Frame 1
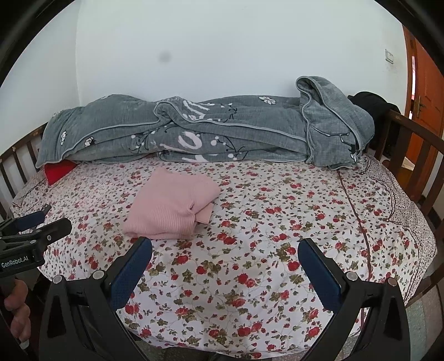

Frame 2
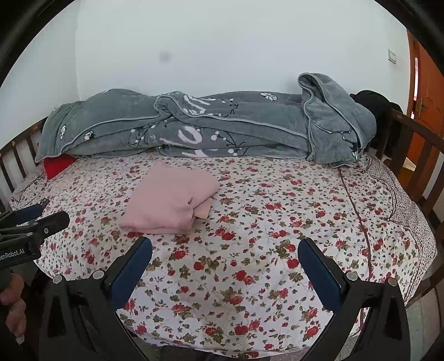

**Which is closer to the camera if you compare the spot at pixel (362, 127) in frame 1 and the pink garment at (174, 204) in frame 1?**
the pink garment at (174, 204) in frame 1

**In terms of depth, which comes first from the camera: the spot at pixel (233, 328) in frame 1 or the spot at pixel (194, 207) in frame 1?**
the spot at pixel (233, 328) in frame 1

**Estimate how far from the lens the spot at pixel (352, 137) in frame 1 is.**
0.487 m

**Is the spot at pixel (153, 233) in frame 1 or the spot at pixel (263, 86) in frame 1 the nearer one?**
the spot at pixel (153, 233) in frame 1

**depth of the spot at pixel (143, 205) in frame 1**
0.369 m

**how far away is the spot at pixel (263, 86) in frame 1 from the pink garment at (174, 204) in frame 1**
0.782 m

